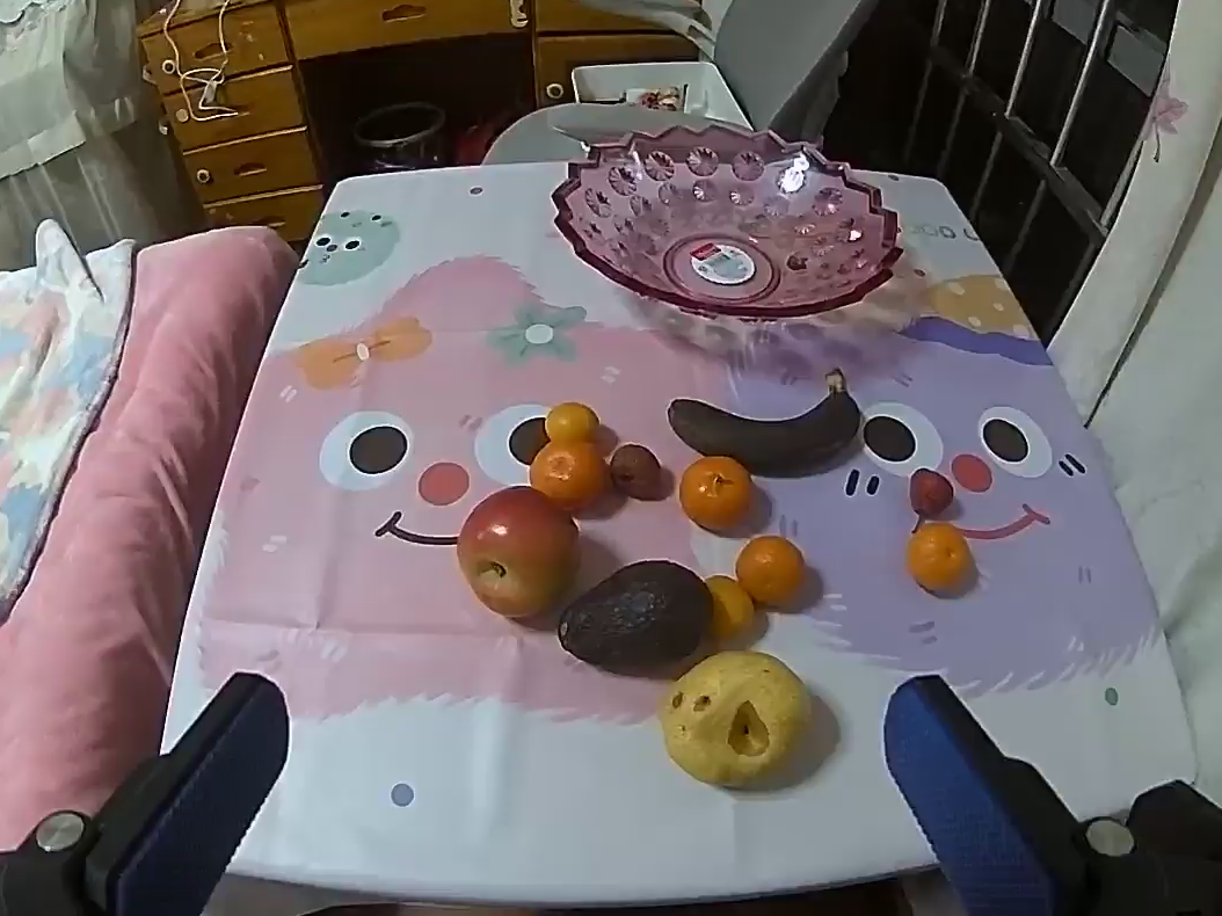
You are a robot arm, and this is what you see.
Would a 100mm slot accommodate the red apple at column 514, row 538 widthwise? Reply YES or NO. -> YES
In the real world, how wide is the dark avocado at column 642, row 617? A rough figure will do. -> around 53mm
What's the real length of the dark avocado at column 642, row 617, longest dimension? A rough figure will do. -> around 83mm
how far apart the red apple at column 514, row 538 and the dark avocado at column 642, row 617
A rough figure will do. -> around 78mm
